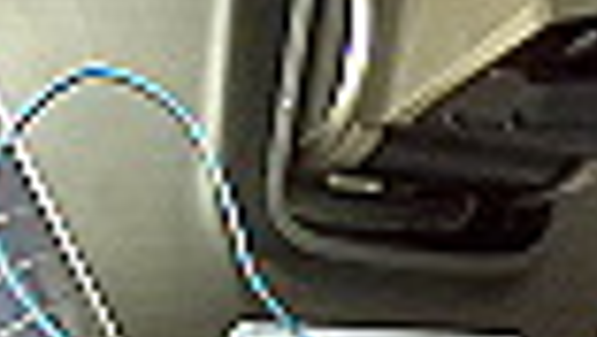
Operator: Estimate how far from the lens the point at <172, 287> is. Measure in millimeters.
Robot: 394mm
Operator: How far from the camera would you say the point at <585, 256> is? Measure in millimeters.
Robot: 536mm
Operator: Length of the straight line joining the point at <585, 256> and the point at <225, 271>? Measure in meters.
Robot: 0.289m
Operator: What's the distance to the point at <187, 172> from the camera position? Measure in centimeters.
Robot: 40.2cm
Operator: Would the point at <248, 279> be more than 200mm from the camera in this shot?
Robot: yes
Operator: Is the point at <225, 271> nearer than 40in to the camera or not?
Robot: yes
